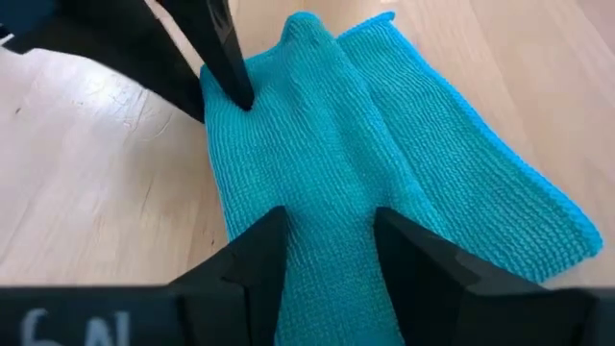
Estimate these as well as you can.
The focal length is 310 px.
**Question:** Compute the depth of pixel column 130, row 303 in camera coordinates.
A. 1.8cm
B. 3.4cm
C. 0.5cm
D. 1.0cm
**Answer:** B

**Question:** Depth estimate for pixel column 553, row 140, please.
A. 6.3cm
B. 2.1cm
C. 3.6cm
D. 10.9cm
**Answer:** D

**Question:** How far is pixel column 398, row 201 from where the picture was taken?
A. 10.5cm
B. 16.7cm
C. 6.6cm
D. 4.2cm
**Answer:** A

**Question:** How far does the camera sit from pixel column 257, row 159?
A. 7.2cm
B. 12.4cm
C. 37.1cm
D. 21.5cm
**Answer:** B

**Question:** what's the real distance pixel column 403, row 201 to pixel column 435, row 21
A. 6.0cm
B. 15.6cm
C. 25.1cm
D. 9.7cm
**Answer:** D

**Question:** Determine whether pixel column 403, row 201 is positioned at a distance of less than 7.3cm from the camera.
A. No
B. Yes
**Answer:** A

